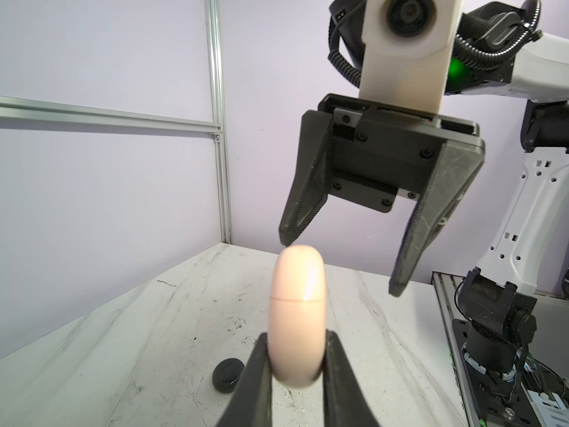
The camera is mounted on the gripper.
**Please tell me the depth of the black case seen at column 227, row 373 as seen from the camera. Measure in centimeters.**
Close to 37.3cm.

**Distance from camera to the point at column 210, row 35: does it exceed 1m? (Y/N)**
N.

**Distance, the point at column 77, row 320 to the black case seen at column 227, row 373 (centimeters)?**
My estimate is 36.8cm.

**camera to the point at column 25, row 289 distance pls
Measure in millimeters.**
It's roughly 476mm from the lens.

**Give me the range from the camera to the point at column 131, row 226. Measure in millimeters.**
It's roughly 638mm from the lens.

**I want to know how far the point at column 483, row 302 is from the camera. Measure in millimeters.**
345mm or so.

